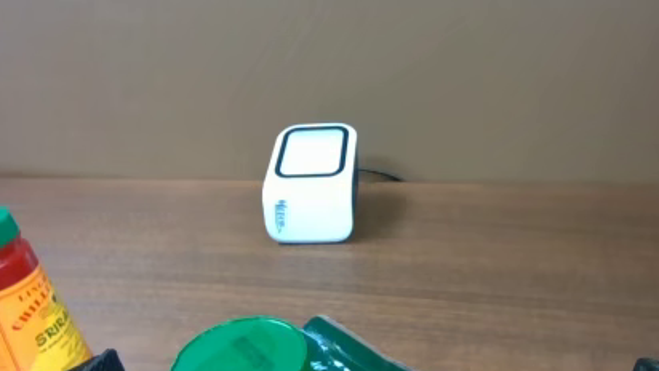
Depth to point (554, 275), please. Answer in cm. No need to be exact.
43 cm.

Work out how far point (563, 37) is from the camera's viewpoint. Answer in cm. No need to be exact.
52 cm.

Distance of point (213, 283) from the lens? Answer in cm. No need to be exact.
48 cm.

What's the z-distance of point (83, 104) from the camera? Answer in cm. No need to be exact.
72 cm.

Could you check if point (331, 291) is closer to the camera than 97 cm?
Yes.

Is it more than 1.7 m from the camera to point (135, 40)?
No.

